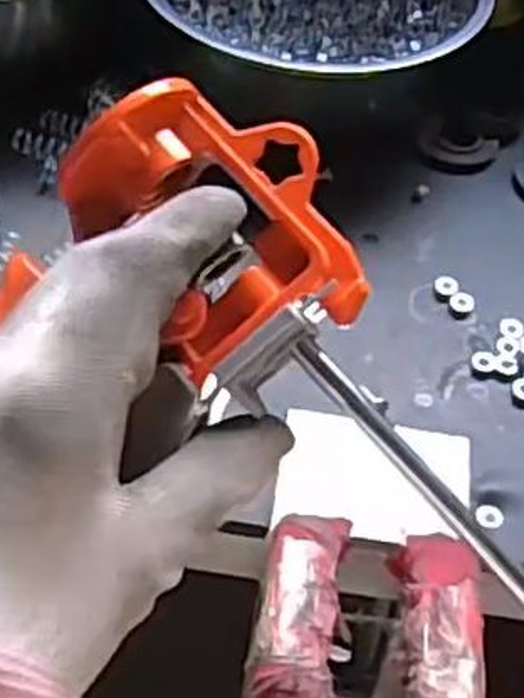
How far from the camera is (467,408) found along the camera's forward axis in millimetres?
444

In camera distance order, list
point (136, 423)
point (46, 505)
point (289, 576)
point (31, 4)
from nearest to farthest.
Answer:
point (46, 505) < point (136, 423) < point (289, 576) < point (31, 4)

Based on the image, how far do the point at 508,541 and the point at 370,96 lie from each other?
246 millimetres

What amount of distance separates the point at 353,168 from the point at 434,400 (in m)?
0.144

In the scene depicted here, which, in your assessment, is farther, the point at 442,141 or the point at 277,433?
the point at 442,141

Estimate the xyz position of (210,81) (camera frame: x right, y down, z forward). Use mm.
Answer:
(-27, -139, 526)

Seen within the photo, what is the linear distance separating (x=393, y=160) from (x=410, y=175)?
0.039 ft

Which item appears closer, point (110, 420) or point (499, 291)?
point (110, 420)

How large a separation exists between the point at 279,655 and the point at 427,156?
30.5 cm

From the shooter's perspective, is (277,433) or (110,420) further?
(277,433)

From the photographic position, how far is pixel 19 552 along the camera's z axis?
21.8cm

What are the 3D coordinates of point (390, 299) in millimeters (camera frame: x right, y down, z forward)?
(61, -24, 485)

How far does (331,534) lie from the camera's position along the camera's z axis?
366 millimetres

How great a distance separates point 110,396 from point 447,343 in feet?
0.882

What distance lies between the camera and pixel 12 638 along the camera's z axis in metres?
0.215

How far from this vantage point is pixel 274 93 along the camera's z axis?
527 millimetres

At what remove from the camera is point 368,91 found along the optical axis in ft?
1.752

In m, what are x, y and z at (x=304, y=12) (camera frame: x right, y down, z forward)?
(0.025, -0.197, 0.590)

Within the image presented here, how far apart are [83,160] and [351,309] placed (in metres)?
0.080

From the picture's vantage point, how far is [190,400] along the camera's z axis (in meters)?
0.265

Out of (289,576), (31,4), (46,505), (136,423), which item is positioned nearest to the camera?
(46,505)

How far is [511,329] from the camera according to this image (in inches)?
18.49

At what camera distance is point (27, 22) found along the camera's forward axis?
1.749 ft
